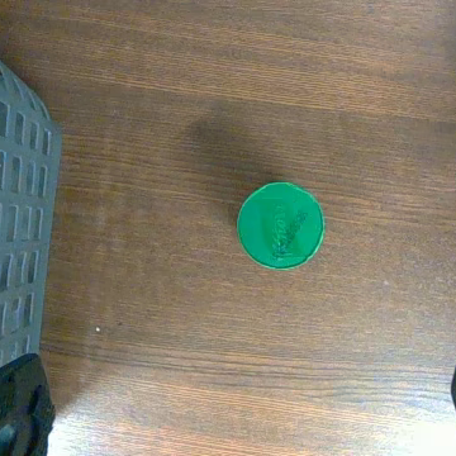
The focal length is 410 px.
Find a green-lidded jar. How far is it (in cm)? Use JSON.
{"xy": [281, 222], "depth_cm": 31.1}
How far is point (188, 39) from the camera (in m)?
0.401
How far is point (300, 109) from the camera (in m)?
0.396
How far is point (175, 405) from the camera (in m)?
0.393
